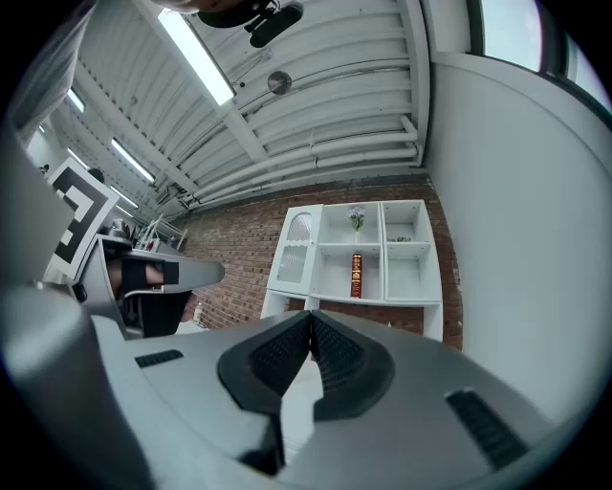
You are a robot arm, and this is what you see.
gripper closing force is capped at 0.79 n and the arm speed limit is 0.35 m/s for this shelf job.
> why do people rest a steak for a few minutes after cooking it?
resting lets the juices settle back into the meat so less runs out when you cut it.
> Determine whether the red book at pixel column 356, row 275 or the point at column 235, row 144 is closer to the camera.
The red book at pixel column 356, row 275
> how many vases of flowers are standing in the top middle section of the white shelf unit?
there is one vase of flowers there.
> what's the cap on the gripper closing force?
the gripper closing force is capped at 0.79 n.
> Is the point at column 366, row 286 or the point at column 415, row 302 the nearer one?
The point at column 415, row 302
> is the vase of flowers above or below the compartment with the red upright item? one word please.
above
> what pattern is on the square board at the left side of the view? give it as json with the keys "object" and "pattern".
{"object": "square board", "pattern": "black and white blocky marker"}
